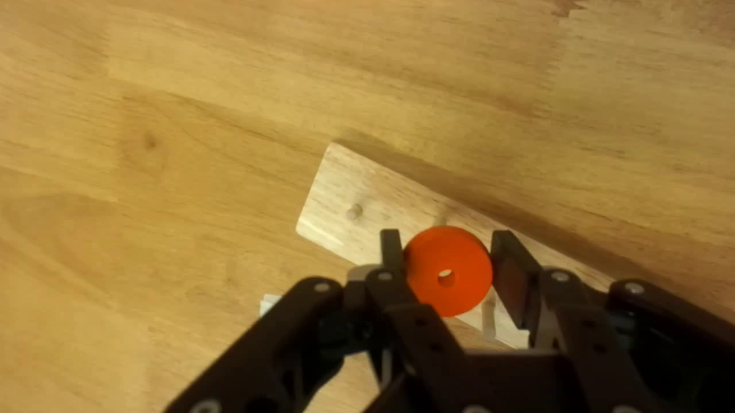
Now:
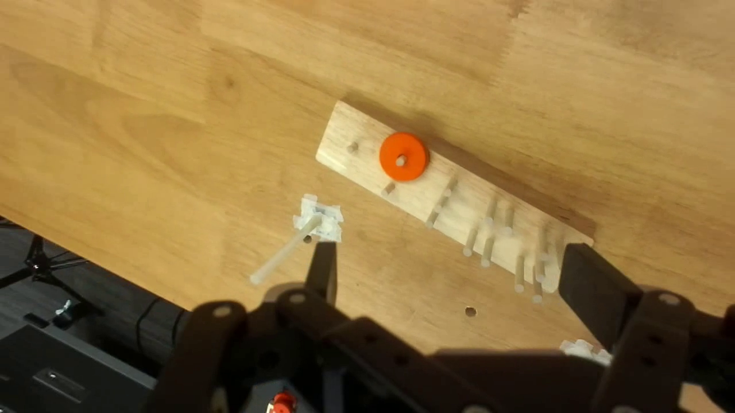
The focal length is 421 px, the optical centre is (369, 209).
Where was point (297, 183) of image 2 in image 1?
[253, 279]
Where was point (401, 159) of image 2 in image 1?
moved
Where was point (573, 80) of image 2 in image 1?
[663, 99]
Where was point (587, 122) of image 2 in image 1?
[691, 160]
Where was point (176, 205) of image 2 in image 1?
[79, 321]
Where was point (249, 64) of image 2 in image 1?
[177, 114]
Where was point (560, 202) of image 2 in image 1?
[660, 285]
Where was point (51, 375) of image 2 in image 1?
out of view
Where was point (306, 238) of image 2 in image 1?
hidden
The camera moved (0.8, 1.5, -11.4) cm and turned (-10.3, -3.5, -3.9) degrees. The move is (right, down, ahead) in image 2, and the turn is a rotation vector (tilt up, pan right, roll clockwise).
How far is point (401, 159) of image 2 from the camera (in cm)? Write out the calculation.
Same point in image 1: it moved, so can't triangulate
Depth: about 30.7 cm
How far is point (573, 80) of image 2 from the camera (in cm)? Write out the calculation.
Same point in image 1: (663, 99)
Lens distortion: small
With the camera's turn undone = (663, 99) rotated by (10.3, 3.5, 3.9) degrees = (734, 30)
Shift in x = 734 - 573 = 161 px
Pixels from centre = 734 - 369 = 365 px
Depth = (focal length * move right - pixels from centre * move ahead) / shift = (421 * 0.8 - 365 * (-11.4)) / 161 = (336.8 - (-4161)) / 161 = 4497.8 / 161 = 27.9 cm
